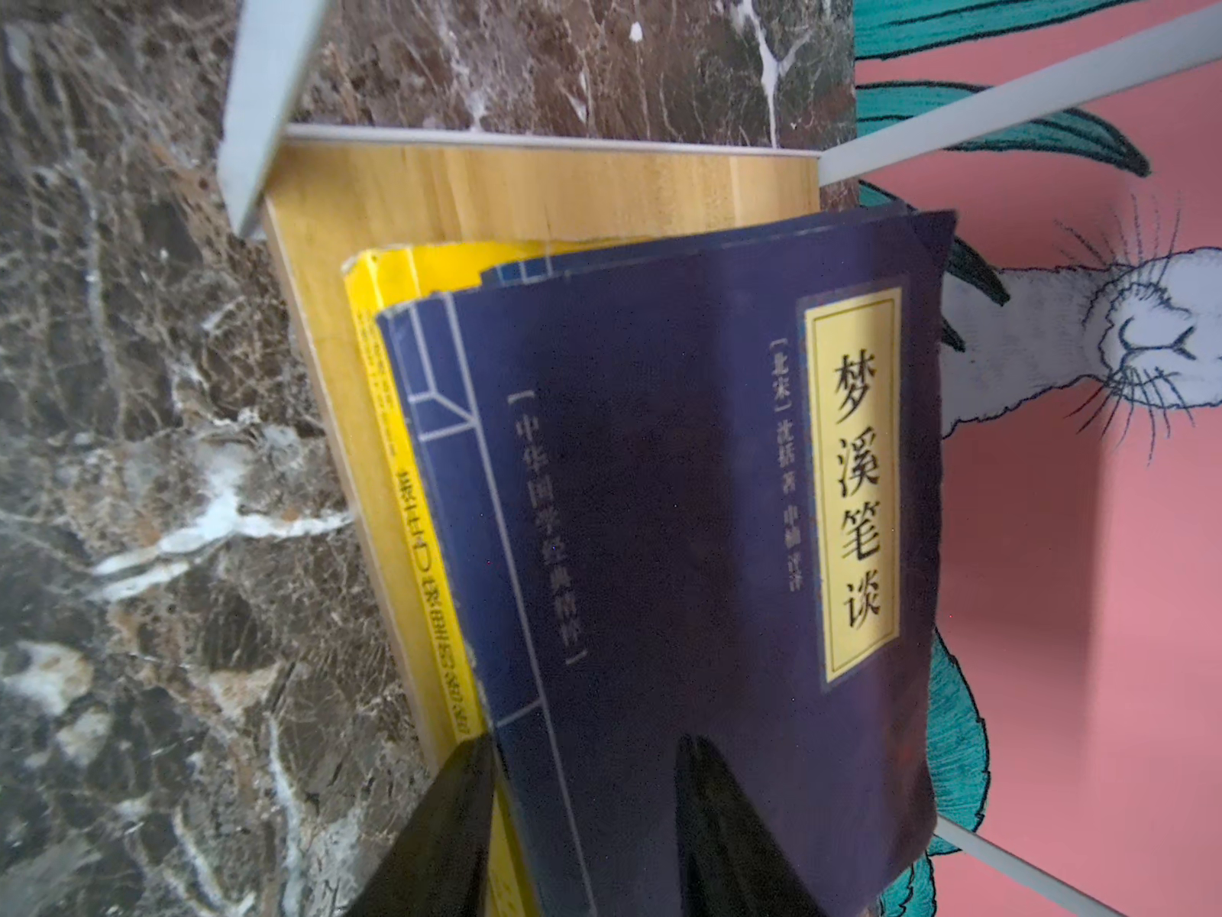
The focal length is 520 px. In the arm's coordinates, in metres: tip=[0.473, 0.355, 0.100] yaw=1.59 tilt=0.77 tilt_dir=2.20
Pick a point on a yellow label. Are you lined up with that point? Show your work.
Yellow label: at (855, 361)
Spot straight below the gripper: (569, 766)
Offset right in the picture: about 0.069 m
Offset up in the picture: about 0.074 m
Picture right, in the arm's axes = (cos(yaw), sin(yaw)) = (cos(1.59), sin(1.59)) = (-0.019, 1.000)
Picture up, in the arm's axes = (-sin(yaw), cos(yaw)) = (-1.000, -0.019)
Move = offset right * picture right + offset up * picture up = 0.069 * (-0.019, 1.000) + 0.074 * (-1.000, -0.019) = (-0.075, 0.068) m
New position = tip + move = (0.473, 0.355) + (-0.075, 0.068) = (0.398, 0.423) m
Distance to move = sqrt((-0.075)^2 + 0.068^2) = 0.101 m
Lined up (within 0.02 m)? 0.101 >= 0.02, so no
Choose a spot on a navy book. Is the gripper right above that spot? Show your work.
Navy book: at (671, 415)
Spot straight below the gripper: (569, 766)
Offset right in the picture: about 0.019 m
Offset up in the picture: about 0.061 m
Picture right, in the arm's axes = (cos(yaw), sin(yaw)) = (cos(1.59), sin(1.59)) = (-0.019, 1.000)
Picture up, in the arm's axes = (-sin(yaw), cos(yaw)) = (-1.000, -0.019)
Move = offset right * picture right + offset up * picture up = 0.019 * (-0.019, 1.000) + 0.061 * (-1.000, -0.019) = (-0.061, 0.018) m
New position = tip + move = (0.473, 0.355) + (-0.061, 0.018) = (0.412, 0.373) m
Distance to move = sqrt((-0.061)^2 + 0.018^2) = 0.064 m
Lined up (within 0.02 m)? 0.064 >= 0.02, so no
